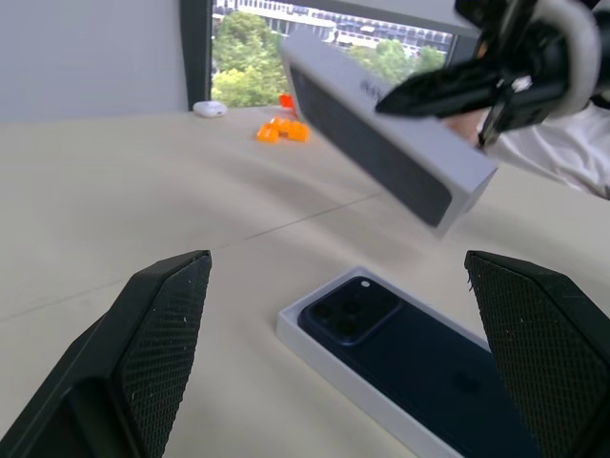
How far away from the viewer does the point at x=349, y=433 sit in mm?
195

How far away from the viewer does the point at x=228, y=91 sit in mm?
923

How far away from the viewer does the point at x=360, y=422 sit in mm?
202

How far away from the viewer does the point at x=362, y=409 sit in mm?
208

How far away from the viewer does the point at x=592, y=186 sit in mm?
829

